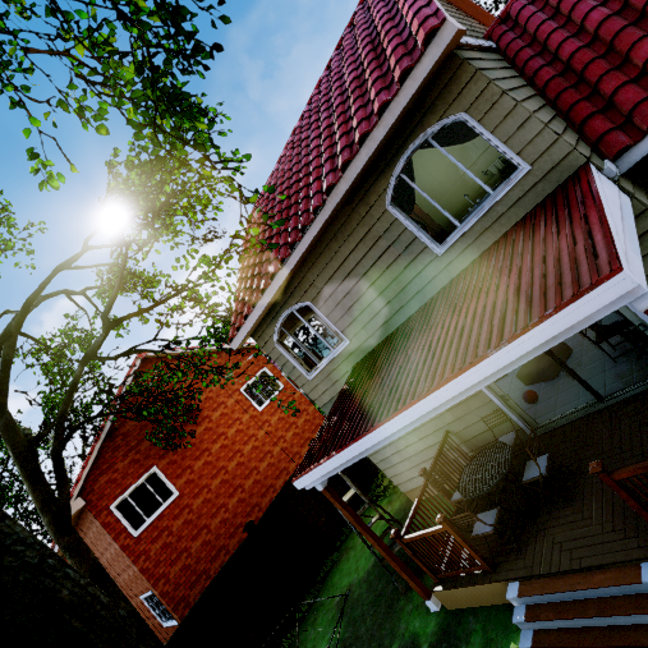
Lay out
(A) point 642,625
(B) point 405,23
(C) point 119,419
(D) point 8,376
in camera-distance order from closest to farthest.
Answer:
(A) point 642,625 → (B) point 405,23 → (D) point 8,376 → (C) point 119,419

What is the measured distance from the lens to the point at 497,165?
8.87 m

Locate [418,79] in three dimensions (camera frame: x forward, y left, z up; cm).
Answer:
(579, -137, 357)

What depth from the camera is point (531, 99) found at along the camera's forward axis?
658cm

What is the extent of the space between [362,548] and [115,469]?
945 cm

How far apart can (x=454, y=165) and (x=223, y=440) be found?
1411 cm

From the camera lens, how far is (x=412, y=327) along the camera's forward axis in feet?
25.1

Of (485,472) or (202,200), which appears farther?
(202,200)

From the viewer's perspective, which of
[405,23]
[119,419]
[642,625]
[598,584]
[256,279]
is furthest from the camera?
[119,419]

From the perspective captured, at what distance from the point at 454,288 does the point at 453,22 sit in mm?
3885

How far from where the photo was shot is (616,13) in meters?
6.36

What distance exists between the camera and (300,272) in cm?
927

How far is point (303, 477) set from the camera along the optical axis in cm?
722

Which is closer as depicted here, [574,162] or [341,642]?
[574,162]

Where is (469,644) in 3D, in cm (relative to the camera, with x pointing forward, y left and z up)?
(635, -205, -454)

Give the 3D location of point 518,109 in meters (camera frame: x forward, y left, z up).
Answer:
(5.81, -2.77, 3.09)

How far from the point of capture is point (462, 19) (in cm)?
892

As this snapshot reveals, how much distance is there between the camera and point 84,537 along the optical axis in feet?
53.6

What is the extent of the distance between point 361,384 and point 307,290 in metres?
2.60

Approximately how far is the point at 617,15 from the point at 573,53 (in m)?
0.68

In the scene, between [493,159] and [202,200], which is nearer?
[493,159]

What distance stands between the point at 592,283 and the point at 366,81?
19.1 feet

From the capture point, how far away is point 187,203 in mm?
9678
